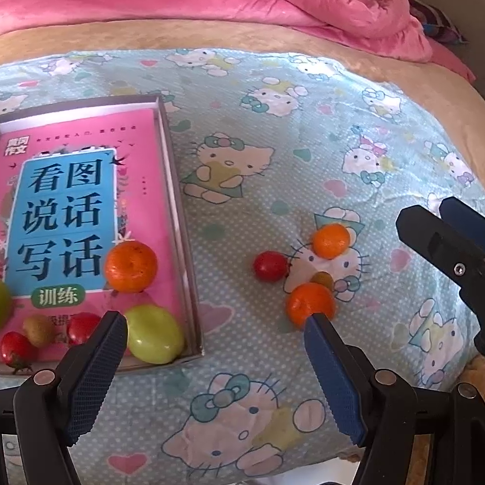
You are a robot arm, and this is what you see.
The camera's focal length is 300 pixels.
In a photo editor, should I drag the orange @ 131,263 left or right to bring it horizontally closer to the red tomato @ 269,265?
right
From the camera's viewpoint, on which side of the orange @ 131,263 is the red tomato @ 269,265 not located: left or right?
left
